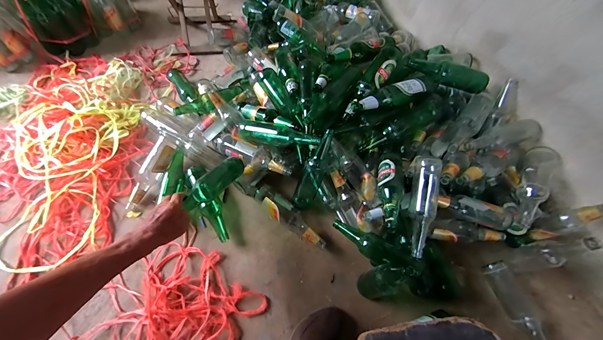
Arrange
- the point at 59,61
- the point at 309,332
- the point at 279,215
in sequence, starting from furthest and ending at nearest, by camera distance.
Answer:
1. the point at 59,61
2. the point at 279,215
3. the point at 309,332

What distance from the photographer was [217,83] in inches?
39.57

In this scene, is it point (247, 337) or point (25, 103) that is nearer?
point (247, 337)

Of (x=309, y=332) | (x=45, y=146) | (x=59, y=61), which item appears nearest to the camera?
(x=309, y=332)

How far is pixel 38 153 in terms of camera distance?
2.876 feet

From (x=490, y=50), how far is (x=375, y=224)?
2.343ft

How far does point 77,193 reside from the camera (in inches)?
31.70

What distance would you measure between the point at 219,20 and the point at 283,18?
540 mm

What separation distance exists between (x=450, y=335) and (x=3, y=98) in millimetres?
1684

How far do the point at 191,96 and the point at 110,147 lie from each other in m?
0.336

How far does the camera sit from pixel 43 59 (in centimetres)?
116.2

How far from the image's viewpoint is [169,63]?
118.2 cm

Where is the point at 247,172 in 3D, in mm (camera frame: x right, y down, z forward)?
(-177, 8, 831)

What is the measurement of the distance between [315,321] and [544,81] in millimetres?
949

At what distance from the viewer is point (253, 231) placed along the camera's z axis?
0.803 meters

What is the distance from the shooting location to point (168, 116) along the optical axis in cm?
98.2

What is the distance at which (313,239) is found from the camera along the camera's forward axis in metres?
0.756

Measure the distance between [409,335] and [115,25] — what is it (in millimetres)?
1693

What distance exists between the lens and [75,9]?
45.58 inches

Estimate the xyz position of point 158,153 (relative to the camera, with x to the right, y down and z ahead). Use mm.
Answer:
(-468, -53, 832)

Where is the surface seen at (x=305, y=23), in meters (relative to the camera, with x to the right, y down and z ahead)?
(0.019, -0.662, 1.149)

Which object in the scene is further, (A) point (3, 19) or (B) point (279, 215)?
(A) point (3, 19)

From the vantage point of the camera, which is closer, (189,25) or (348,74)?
(348,74)
